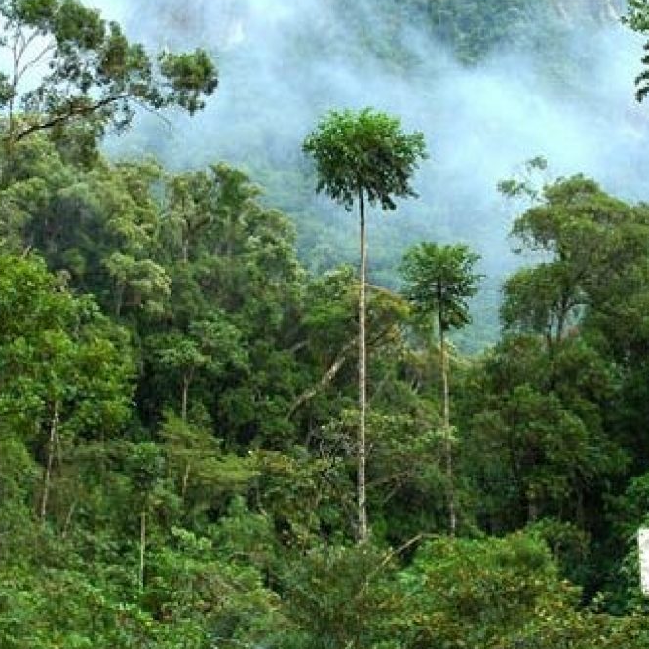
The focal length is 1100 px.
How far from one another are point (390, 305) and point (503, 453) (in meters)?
5.63

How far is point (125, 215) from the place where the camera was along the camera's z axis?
34673 millimetres

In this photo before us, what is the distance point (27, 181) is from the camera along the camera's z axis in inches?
1257

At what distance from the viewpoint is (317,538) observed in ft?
43.7

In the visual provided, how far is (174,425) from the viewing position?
28.4 meters

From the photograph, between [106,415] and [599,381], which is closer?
[106,415]

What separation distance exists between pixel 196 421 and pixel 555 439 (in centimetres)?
1038

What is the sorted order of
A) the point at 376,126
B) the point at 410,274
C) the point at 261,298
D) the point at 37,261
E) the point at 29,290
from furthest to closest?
1. the point at 261,298
2. the point at 410,274
3. the point at 376,126
4. the point at 37,261
5. the point at 29,290

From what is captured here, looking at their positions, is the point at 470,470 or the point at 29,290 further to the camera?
the point at 470,470

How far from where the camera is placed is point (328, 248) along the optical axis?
185ft

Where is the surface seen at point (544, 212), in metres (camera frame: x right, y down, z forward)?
(5.82, -2.95, 29.03)

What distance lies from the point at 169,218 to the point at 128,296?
5.10 meters

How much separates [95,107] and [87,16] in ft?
4.27

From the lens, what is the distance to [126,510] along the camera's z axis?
1003 inches

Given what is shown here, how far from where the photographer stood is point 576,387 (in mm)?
27692

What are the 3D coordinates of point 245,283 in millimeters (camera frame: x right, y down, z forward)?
(-2618, -1367, 36265)

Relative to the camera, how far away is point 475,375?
29.2 m

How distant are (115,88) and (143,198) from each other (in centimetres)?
2246

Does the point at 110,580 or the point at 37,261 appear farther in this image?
the point at 110,580

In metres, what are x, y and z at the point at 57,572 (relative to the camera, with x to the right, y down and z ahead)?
(-3.58, 3.33, 14.92)

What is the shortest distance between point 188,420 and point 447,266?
9740 millimetres

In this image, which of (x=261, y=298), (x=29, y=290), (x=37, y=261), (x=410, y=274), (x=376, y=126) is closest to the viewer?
(x=29, y=290)

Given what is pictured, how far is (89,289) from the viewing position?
33.7 metres
